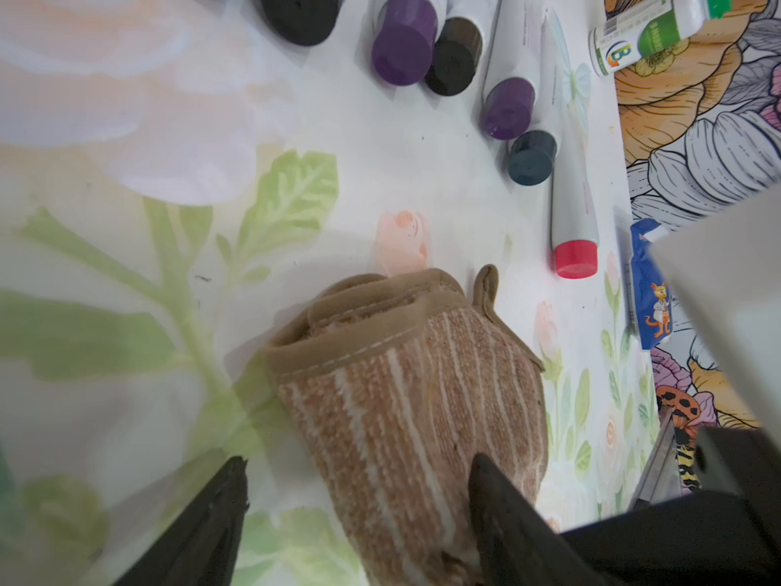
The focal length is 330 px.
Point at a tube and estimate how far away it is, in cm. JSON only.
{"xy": [512, 81], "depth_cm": 19.3}
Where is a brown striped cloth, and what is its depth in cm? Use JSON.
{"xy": [409, 387], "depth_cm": 9.3}
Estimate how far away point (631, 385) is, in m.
0.368
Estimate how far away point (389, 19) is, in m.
0.135
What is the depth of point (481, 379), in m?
0.117
